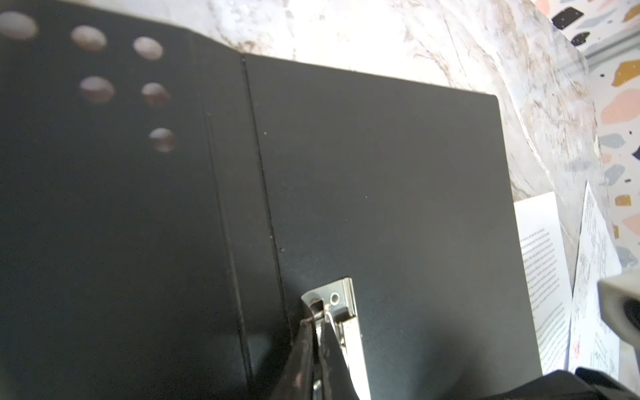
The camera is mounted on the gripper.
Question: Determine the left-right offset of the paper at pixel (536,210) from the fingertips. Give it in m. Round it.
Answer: About 0.25 metres to the right.

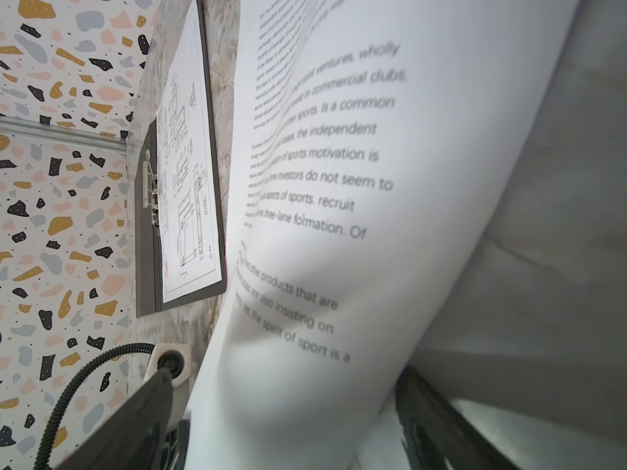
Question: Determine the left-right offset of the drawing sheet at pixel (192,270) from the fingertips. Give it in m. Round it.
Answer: About 0.10 metres to the left.

